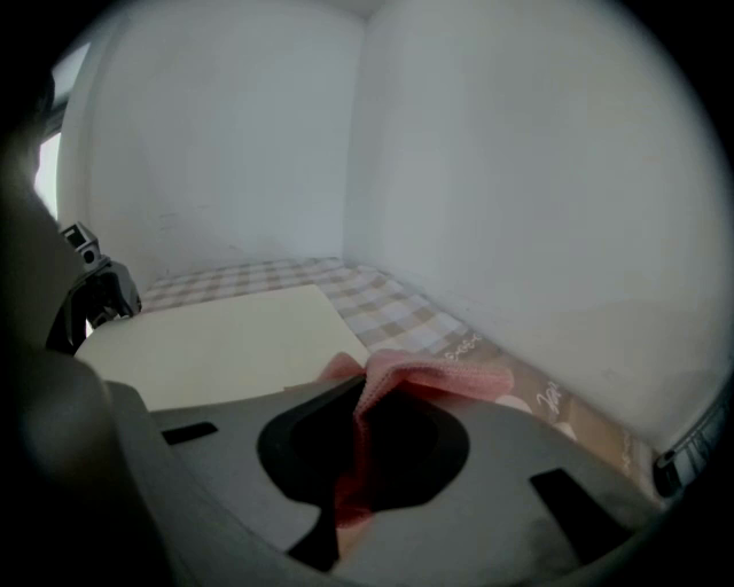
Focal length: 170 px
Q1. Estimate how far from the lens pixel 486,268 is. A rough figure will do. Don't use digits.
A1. Twenty-seven centimetres.

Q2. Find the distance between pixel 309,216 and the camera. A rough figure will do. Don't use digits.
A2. Fifty-nine centimetres.

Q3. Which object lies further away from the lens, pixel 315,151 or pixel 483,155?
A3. Pixel 315,151.

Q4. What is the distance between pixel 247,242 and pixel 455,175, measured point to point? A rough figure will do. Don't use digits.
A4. Sixty-three centimetres.

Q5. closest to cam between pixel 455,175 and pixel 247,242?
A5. Pixel 455,175.

